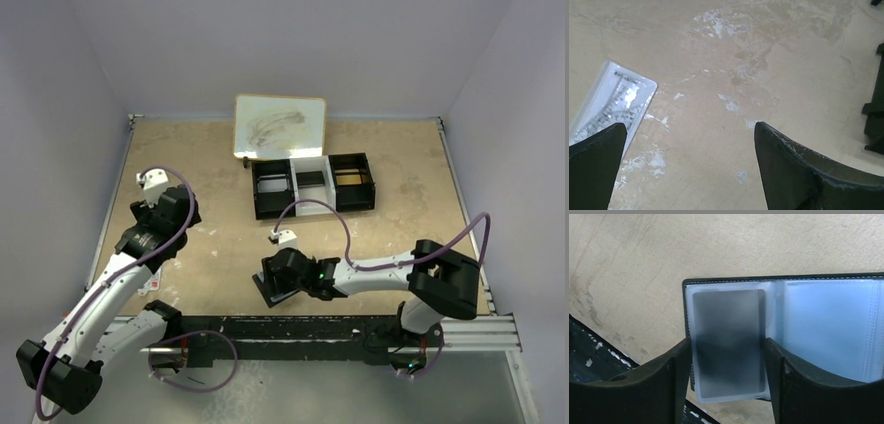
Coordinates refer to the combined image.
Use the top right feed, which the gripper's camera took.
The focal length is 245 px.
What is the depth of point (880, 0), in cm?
34.0
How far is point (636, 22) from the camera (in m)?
0.351
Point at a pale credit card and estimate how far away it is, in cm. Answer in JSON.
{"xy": [612, 106], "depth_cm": 32.6}
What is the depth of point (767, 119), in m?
0.328
